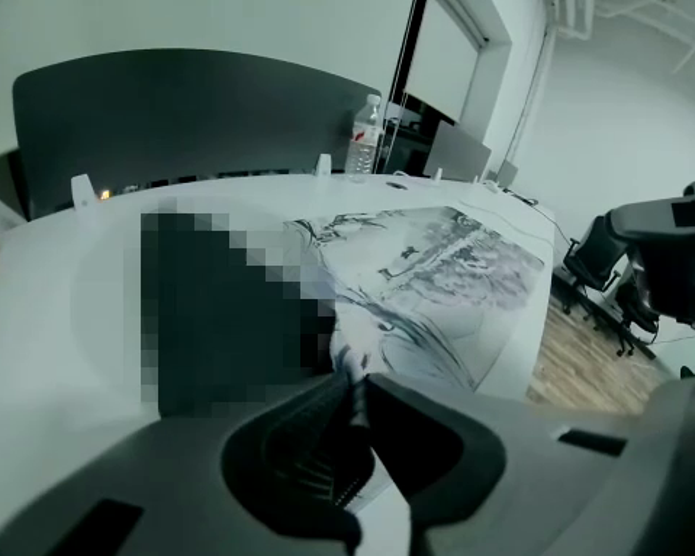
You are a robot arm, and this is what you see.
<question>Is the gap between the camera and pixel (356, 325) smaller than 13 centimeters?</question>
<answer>no</answer>
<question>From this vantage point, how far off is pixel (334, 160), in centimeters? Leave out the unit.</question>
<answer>55.0</answer>
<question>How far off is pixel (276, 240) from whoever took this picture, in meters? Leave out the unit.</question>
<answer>0.257</answer>
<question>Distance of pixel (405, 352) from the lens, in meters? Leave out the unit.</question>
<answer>0.172</answer>
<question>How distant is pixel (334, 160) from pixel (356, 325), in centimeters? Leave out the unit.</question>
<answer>51.6</answer>
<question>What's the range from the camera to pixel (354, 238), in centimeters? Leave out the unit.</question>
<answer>30.4</answer>
